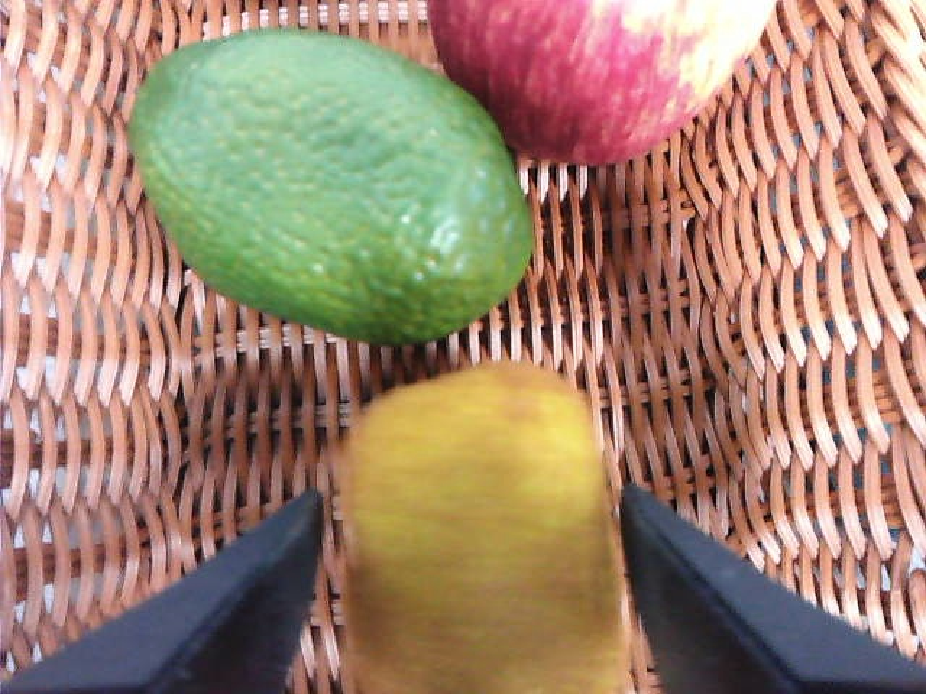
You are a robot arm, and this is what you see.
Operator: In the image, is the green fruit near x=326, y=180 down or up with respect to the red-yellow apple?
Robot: Down
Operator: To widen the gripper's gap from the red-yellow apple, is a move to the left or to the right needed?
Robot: Left
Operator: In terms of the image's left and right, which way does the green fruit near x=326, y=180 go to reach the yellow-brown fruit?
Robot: Right
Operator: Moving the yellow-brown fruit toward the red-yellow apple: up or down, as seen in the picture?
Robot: Up
